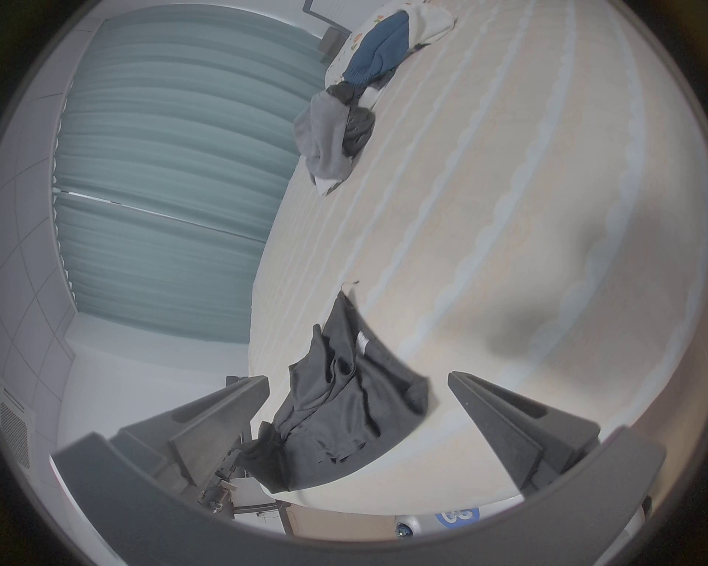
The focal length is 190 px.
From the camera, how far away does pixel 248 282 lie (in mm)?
1790

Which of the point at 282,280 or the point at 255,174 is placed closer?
the point at 282,280

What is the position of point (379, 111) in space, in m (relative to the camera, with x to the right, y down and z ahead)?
(0.052, -0.347, 0.304)

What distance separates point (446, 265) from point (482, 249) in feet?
0.109

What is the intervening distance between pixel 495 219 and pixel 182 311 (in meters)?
2.594

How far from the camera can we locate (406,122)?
22.8 cm

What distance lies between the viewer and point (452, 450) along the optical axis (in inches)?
4.21

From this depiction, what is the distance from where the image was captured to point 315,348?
28.7 centimetres

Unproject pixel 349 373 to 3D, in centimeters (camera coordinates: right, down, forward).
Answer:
(-0.5, 10.3, 20.9)

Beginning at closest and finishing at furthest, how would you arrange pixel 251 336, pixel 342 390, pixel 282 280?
pixel 342 390 < pixel 282 280 < pixel 251 336

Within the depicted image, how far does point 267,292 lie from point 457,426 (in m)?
0.840

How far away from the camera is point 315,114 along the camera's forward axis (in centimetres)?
28.8

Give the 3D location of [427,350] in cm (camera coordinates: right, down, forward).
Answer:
(6.2, 5.6, 15.1)

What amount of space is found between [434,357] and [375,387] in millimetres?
71

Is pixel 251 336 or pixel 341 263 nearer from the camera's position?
pixel 341 263

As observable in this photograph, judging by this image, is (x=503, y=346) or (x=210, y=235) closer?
(x=503, y=346)

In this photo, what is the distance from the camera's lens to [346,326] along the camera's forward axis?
23.0 centimetres

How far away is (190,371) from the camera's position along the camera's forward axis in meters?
1.709

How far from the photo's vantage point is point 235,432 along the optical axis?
0.059 m

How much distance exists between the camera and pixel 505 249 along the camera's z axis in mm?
113

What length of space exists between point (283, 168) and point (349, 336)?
1.500 metres

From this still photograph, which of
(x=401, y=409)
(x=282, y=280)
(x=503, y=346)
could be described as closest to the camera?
(x=503, y=346)

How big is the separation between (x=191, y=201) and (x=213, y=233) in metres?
0.321
